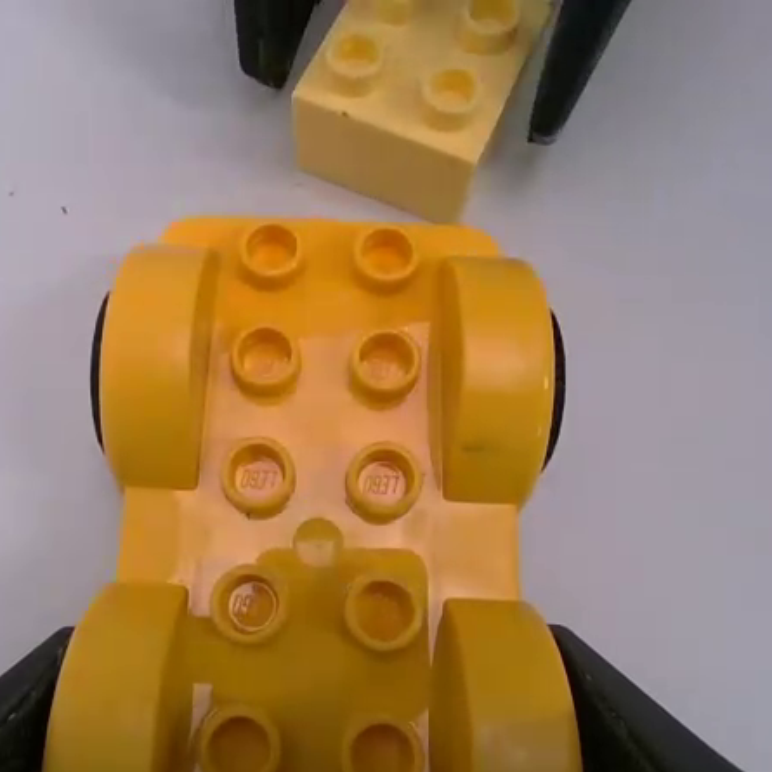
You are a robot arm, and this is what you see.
Query: State the distance between the gripper fingertips and the block at x=405, y=91. Give it in m. Roughly is fine.
Result: About 0.09 meters
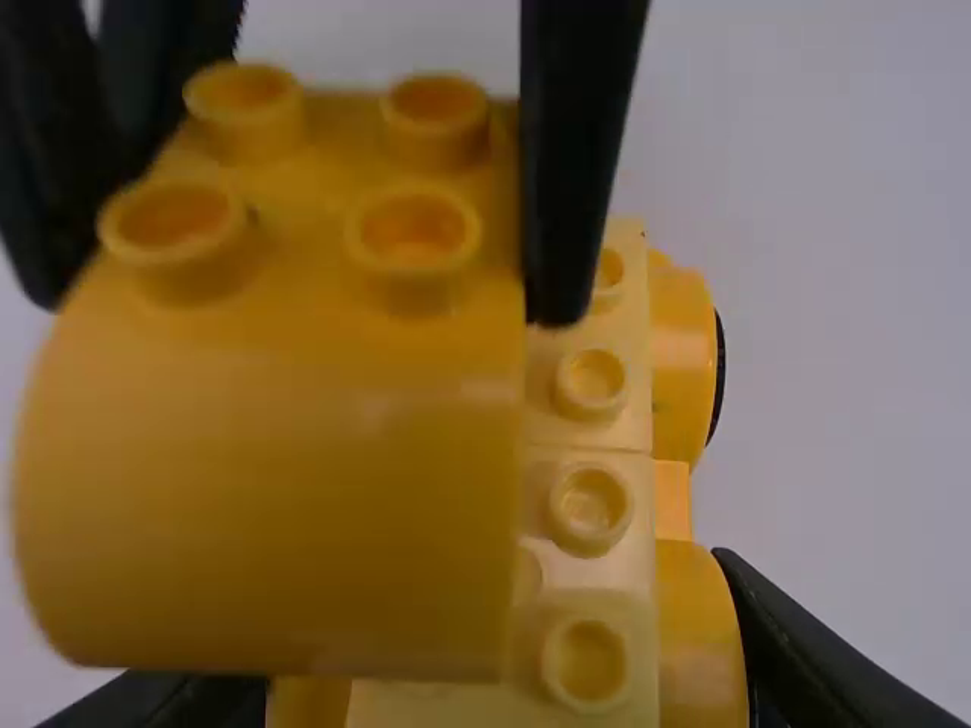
Query: State the distance between the gripper fingertips and the yellow block at x=267, y=469. Give it in m. Roughly is fine.
Result: About 0.07 meters
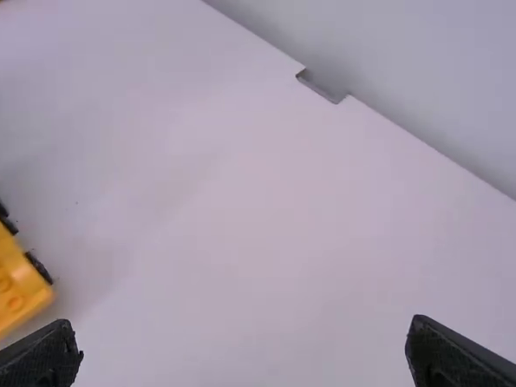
Query: State the distance between the gripper fingertips and the yellow block at x=4, y=291. Give it in m. Roughly is fine.
Result: About 0.20 meters
